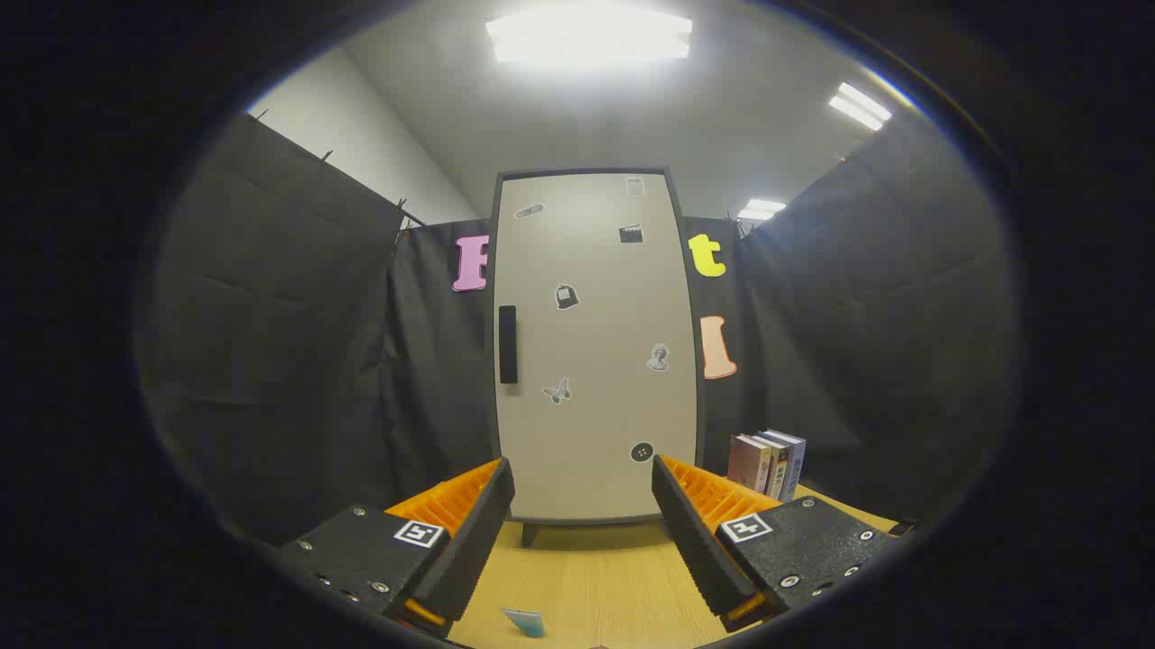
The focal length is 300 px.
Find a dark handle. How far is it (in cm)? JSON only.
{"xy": [508, 345], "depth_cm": 47.4}
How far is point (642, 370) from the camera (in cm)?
47.2
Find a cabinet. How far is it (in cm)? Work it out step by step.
Pixel: (595, 347)
Edges: (494, 351), (694, 342)
Apparent size = sqrt((694 - 494)^2 + (351 - 342)^2) = 200 px
Real size: about 33.5 cm
Distance from the camera = focal length * real size / apparent size = 300 * 33.5 / 200 = 50.2 cm
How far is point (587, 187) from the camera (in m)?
0.522
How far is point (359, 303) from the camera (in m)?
1.035
